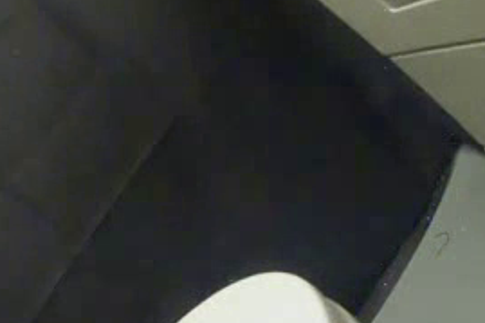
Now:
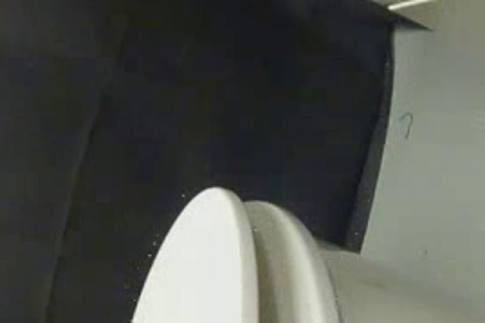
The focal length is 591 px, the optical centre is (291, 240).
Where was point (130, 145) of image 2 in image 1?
[182, 173]
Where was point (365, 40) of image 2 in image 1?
[430, 146]
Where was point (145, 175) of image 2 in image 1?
[186, 209]
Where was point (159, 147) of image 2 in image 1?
[209, 186]
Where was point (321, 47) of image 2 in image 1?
[387, 139]
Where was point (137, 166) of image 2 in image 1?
[182, 198]
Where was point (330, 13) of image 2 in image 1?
[408, 111]
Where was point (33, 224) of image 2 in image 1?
[62, 216]
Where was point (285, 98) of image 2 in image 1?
[341, 175]
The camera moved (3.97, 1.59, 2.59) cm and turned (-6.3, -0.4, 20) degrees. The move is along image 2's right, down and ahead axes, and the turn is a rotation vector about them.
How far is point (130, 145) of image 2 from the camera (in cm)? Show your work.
Same point in image 1: (182, 173)
Lens distortion: too large to triangulate
Estimated depth ≈ 101.1 cm
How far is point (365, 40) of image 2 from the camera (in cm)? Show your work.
Same point in image 1: (430, 146)
Lens distortion: too large to triangulate
Estimated depth ≈ 116.5 cm
